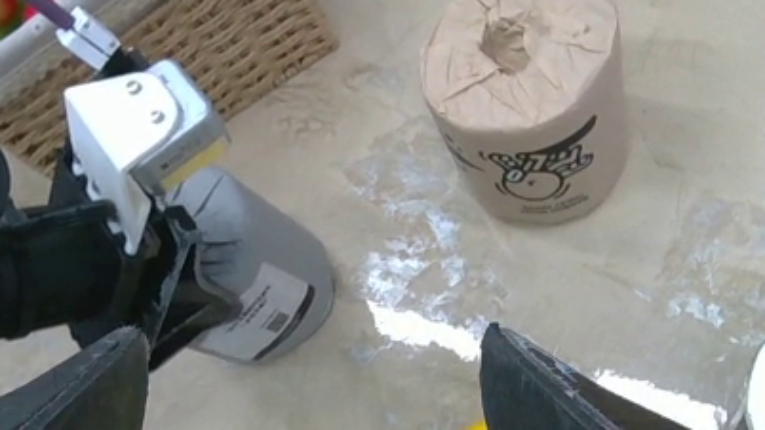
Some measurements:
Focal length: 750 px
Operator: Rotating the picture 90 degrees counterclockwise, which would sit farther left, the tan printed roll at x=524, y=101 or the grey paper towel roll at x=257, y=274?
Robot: The tan printed roll.
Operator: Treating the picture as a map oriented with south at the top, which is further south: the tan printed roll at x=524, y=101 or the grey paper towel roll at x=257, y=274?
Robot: The tan printed roll.
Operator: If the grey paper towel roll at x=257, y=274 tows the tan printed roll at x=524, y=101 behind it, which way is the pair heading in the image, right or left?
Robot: Left.
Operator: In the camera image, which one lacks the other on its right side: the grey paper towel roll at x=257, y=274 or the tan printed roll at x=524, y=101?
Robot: The tan printed roll.
